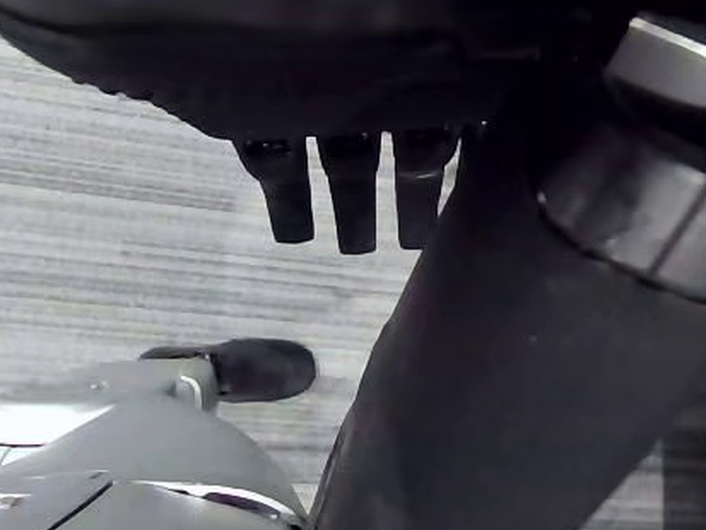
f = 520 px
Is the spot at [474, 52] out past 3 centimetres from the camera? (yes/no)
yes
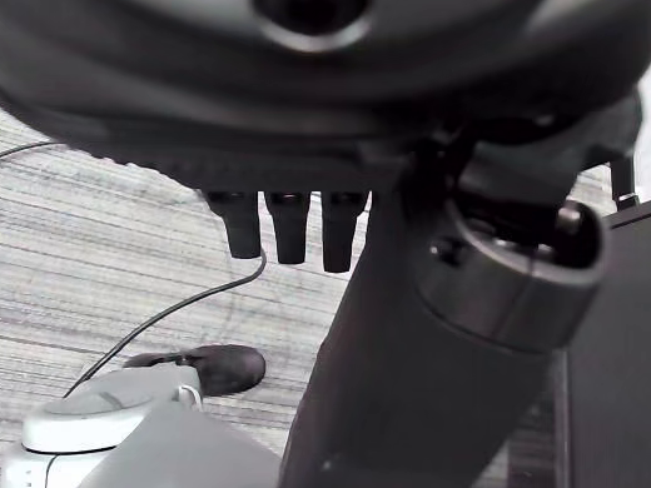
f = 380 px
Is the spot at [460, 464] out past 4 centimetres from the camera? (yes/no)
yes
